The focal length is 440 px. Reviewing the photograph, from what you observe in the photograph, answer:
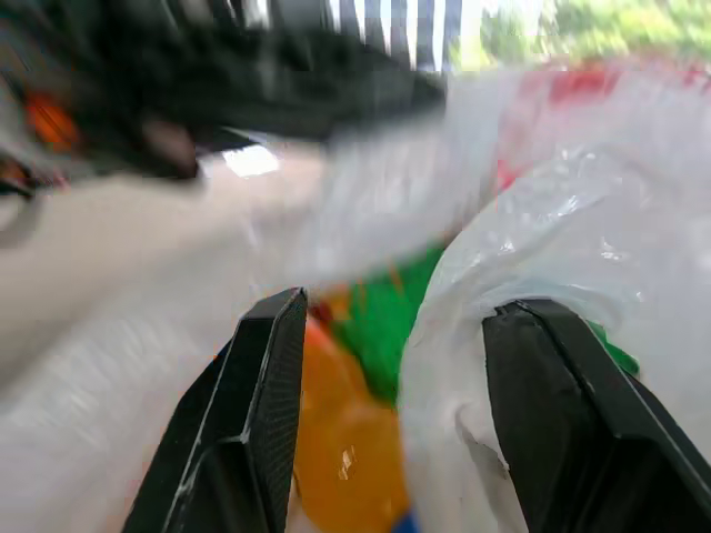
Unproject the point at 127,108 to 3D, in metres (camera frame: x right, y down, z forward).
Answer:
(-0.058, -0.041, 0.113)

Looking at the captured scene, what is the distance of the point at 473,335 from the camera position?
3.71 inches

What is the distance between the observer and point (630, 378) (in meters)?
0.07

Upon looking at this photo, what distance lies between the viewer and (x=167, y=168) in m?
0.12

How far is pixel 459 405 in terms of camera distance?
10.3cm

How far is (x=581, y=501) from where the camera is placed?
0.06 meters

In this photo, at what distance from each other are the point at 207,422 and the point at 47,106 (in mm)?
93

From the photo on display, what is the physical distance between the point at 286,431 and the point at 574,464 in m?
0.05

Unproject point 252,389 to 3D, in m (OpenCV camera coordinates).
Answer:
(-0.014, 0.018, 0.065)

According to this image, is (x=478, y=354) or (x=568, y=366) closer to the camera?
(x=568, y=366)

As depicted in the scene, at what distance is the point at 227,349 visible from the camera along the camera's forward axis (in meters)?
0.07

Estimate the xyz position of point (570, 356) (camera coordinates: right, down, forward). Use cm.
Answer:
(3.4, 1.4, 6.8)

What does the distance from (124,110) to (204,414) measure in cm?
8.8

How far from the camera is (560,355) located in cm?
6.9

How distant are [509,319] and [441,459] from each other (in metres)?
0.04

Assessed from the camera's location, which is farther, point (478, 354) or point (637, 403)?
point (478, 354)

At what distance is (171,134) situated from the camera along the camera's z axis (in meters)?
0.12

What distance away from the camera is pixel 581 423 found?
6.2 centimetres

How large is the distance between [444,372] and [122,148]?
0.10 metres
